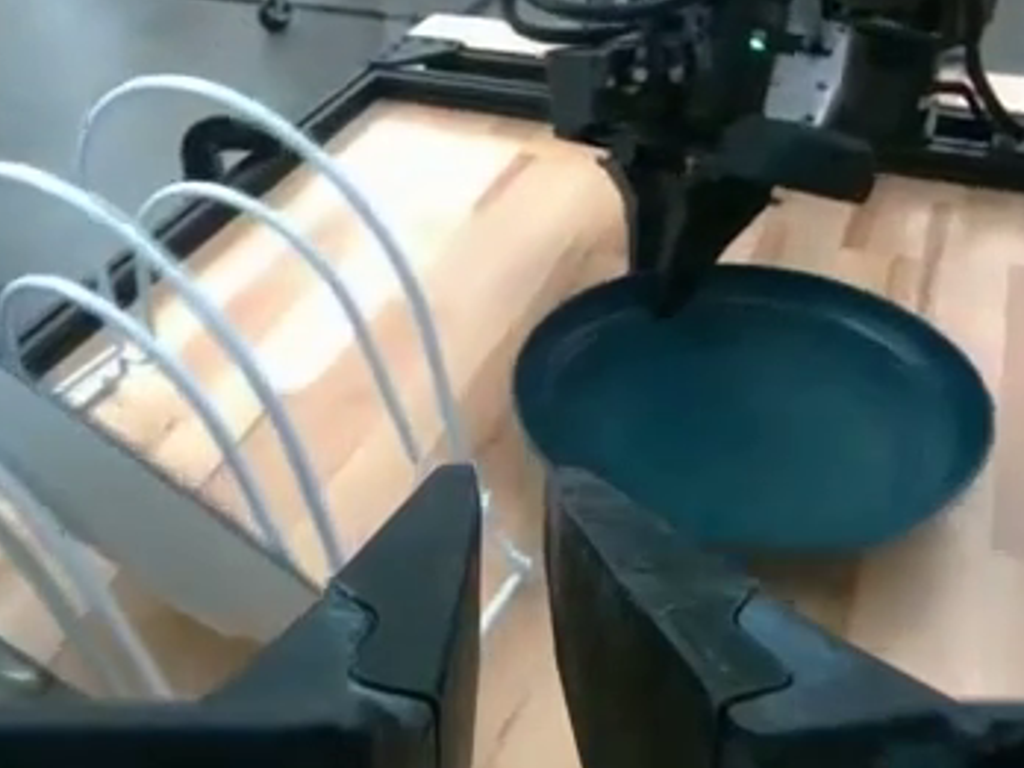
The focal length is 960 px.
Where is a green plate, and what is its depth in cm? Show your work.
Location: (754, 401)
Edges: (519, 409), (993, 409)
Size in the image = 993 - 519 = 474 px
Actual size: about 19.8 cm
Depth = focal length * actual size / size in the image = 960 * 19.8 / 474 = 40.1 cm
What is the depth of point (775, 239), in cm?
55.4
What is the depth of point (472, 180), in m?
0.635
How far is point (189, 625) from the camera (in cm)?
36.7
